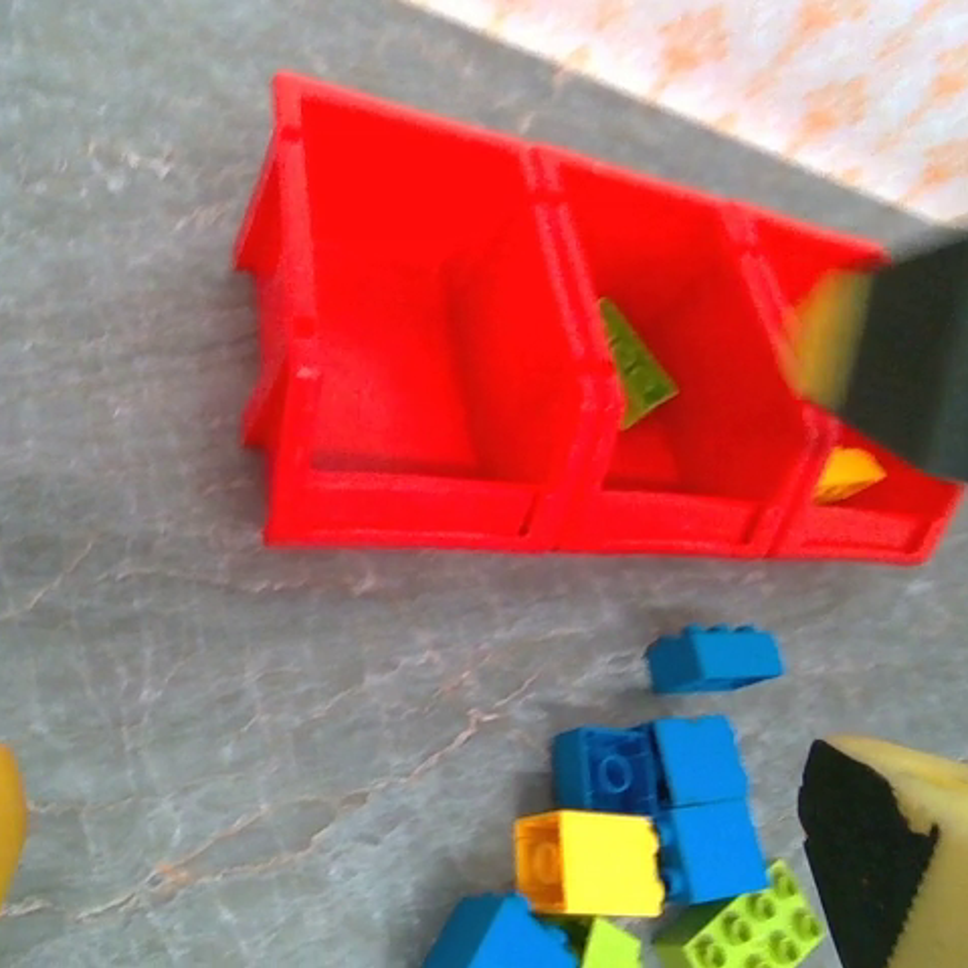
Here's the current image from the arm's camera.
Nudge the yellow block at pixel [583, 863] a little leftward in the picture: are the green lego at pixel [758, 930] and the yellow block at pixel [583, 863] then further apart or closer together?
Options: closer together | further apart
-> further apart
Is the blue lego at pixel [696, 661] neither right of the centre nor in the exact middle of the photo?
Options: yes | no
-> no
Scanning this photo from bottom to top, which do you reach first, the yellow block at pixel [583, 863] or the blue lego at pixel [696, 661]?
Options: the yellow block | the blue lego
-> the yellow block
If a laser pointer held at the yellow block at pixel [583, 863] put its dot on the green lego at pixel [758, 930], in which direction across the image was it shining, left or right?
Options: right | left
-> right
